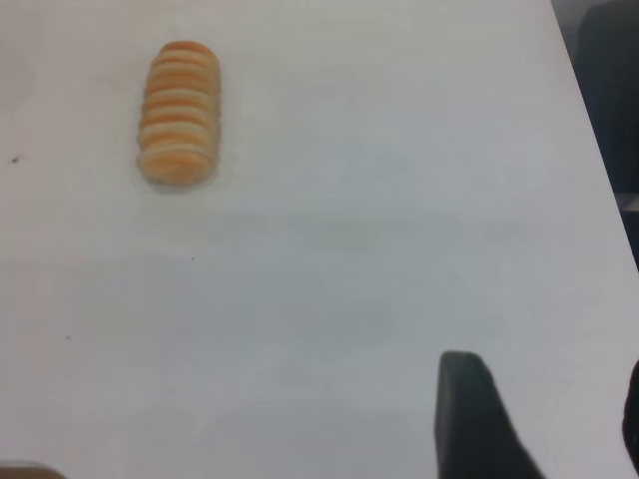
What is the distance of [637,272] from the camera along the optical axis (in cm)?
49.6

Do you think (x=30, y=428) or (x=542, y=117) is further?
(x=542, y=117)

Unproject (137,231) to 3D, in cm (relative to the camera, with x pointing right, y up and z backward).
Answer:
(-14.1, 1.1, -48.7)

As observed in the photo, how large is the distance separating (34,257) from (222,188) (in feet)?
0.51

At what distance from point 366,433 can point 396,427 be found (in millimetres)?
21

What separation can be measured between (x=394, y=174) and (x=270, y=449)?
25.5 centimetres

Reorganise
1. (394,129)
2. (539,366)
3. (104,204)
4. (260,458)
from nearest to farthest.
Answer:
(260,458) → (539,366) → (104,204) → (394,129)

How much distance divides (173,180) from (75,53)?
0.19 m

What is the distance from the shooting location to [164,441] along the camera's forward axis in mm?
407

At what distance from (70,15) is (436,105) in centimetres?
37.1

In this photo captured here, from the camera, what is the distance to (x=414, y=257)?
19.28 inches

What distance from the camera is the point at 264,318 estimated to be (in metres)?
0.46

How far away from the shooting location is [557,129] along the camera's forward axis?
0.57 metres

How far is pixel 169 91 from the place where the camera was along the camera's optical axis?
509 millimetres

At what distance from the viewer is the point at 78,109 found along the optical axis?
21.53 inches

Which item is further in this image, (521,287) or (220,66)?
(220,66)

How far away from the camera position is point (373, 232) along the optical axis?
19.68 inches

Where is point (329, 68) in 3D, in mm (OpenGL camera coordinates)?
(15, 172, -592)

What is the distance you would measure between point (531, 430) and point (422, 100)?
0.31 meters

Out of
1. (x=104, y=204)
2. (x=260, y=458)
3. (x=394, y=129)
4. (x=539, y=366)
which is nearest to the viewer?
(x=260, y=458)

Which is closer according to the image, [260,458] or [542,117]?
[260,458]

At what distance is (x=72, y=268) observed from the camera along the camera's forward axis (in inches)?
18.36

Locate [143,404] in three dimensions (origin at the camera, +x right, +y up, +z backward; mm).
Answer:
(-117, -110, -418)
